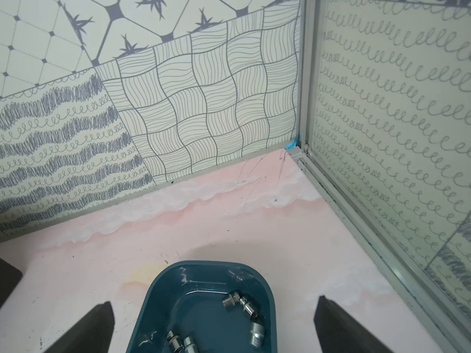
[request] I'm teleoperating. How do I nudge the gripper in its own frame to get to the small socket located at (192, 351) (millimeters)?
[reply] left 27, then down 219, then forward 105
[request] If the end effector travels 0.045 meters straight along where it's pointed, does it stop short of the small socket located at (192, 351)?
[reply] yes
